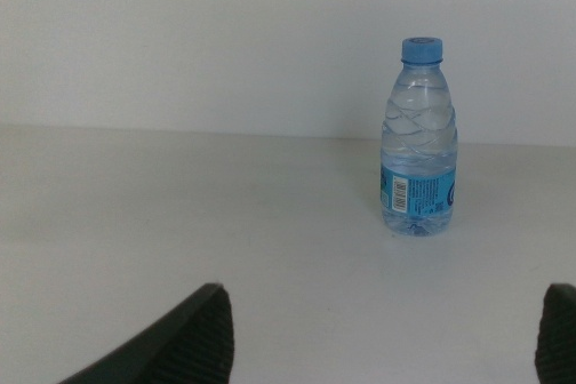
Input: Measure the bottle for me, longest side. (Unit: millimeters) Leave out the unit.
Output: 163
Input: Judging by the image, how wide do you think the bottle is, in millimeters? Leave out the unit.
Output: 61
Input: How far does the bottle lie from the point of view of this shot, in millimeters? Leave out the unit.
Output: 408
